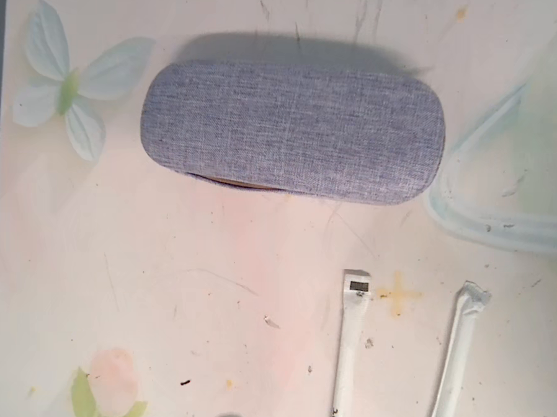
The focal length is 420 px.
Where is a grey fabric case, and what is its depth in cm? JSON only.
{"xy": [296, 132], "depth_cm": 21.1}
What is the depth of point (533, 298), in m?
0.212
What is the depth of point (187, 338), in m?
0.267
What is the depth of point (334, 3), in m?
0.240
